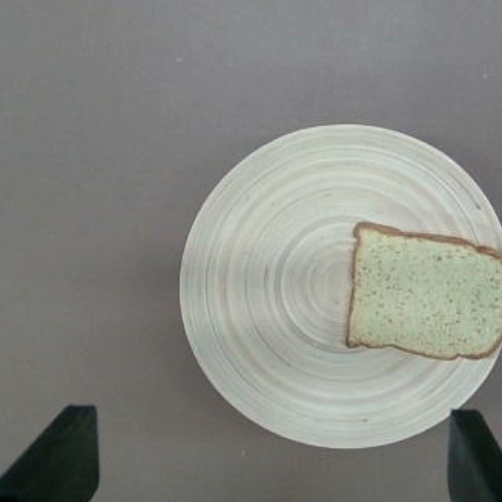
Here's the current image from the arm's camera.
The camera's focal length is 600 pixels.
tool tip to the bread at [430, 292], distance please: about 14.7 inches
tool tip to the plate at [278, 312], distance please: about 15.7 inches
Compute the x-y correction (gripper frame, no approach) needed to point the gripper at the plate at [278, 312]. left by 0.9 inches; down by 3.2 inches
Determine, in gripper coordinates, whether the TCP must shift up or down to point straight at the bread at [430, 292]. down
